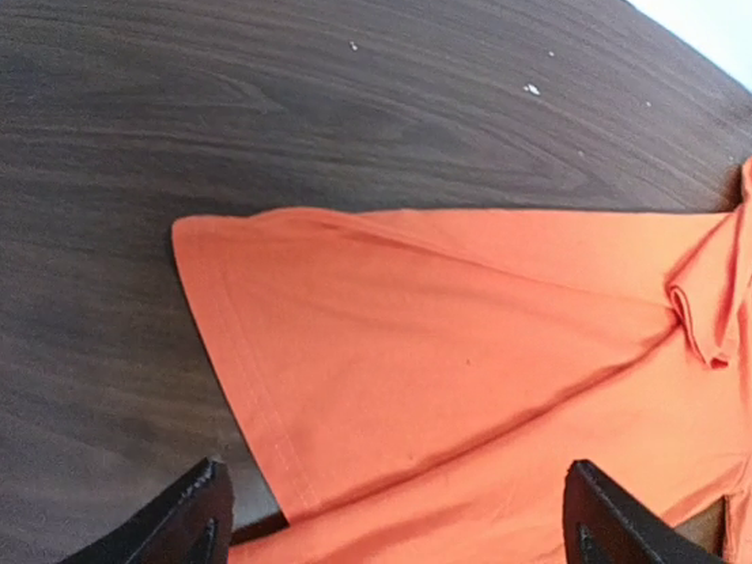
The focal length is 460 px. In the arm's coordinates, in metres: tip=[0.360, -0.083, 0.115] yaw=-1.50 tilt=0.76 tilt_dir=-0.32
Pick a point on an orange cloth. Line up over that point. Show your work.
Orange cloth: at (490, 347)
Spot straight below the gripper: (312, 429)
Error right in the picture ≈ 0.093 m
Error up in the picture ≈ 0.040 m
Picture right, in the arm's axes = (cos(yaw), sin(yaw)) = (cos(-1.50), sin(-1.50)) = (0.071, -0.997)
Picture up, in the arm's axes = (-sin(yaw), cos(yaw)) = (0.997, 0.071)
Move = error right × picture right + error up × picture up = 0.093 × (0.071, -0.997) + 0.040 × (0.997, 0.071) = (0.046, -0.090) m
Goal = tip + move = (0.360, -0.083) + (0.046, -0.090) = (0.406, -0.173) m
Length of the move = √(0.046² + (-0.090)²) = 0.101 m
Lined up to begin with (within 0.02 m)? 0.101 ≥ 0.02, so no
